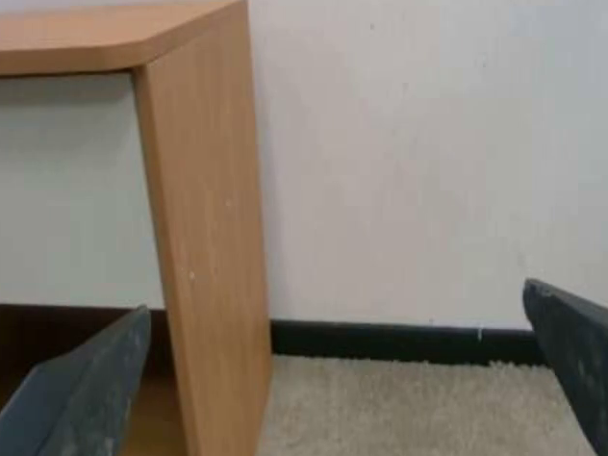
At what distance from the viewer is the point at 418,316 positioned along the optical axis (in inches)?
33.13

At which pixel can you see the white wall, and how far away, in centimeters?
[514, 107], 71.0 centimeters

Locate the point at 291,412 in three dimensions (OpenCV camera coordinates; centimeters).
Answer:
(-1.9, 22.3, 74.5)

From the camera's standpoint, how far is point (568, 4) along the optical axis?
2.162 feet

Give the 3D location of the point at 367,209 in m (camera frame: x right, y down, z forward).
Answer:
(0.106, -0.023, 0.781)

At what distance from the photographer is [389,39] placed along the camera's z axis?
693 millimetres

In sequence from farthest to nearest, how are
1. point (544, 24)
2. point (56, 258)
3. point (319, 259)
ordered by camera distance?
1. point (319, 259)
2. point (544, 24)
3. point (56, 258)

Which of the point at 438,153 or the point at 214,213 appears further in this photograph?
the point at 438,153

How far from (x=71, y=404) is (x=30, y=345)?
2.572 feet

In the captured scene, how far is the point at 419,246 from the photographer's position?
0.797m

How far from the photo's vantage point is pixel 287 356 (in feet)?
2.809

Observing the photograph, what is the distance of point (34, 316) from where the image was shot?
776mm

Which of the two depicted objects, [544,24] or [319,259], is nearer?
[544,24]

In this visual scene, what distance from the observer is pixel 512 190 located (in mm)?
752

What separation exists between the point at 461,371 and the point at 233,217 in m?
0.483

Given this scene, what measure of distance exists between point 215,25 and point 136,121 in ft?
0.623

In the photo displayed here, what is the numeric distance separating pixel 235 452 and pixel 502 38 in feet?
1.855

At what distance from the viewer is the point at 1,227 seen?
41.5 centimetres
